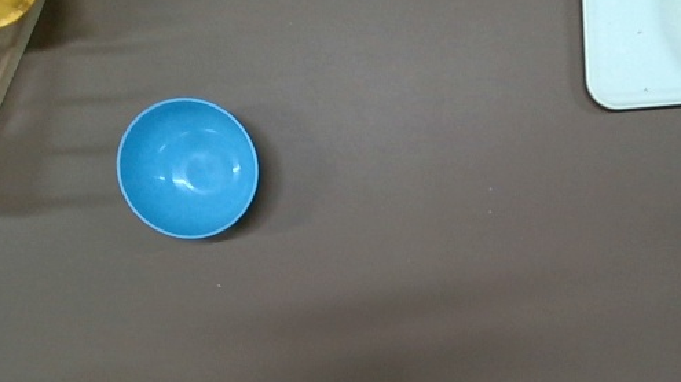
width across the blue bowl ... 130 mm
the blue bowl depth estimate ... 542 mm
